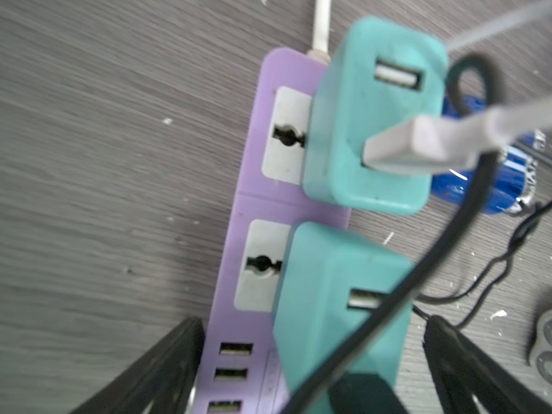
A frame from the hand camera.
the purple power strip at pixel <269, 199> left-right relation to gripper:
left
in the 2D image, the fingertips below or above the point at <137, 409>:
above
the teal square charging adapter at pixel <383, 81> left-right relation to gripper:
right
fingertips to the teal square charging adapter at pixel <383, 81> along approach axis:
7mm
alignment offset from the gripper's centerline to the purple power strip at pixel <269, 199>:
15mm left / 48mm up
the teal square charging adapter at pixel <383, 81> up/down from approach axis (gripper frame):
86mm up
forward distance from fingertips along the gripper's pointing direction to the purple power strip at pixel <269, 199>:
16mm
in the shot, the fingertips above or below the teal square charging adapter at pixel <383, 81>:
below
